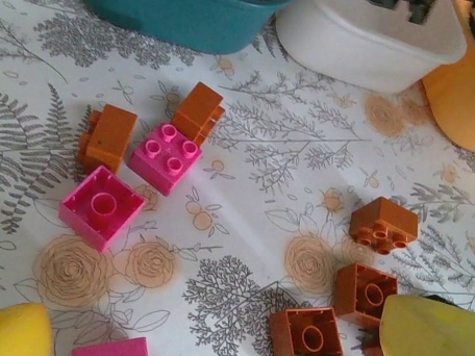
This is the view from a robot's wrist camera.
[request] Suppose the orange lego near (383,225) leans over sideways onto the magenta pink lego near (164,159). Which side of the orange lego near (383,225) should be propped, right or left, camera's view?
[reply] left
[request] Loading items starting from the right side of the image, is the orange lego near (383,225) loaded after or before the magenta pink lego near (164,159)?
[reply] before
